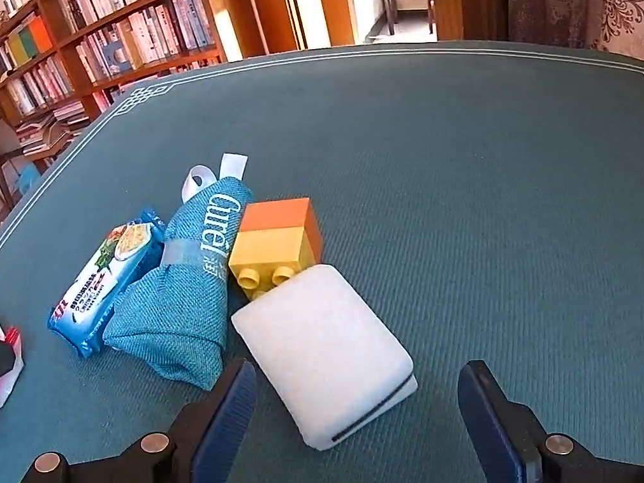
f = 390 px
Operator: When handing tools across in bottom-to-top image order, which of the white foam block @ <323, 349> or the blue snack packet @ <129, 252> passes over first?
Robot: the white foam block
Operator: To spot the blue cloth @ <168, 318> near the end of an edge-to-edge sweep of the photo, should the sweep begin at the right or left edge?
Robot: right
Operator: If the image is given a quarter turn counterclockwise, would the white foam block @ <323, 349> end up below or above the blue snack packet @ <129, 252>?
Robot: above
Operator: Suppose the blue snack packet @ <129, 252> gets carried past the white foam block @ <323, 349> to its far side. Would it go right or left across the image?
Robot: right
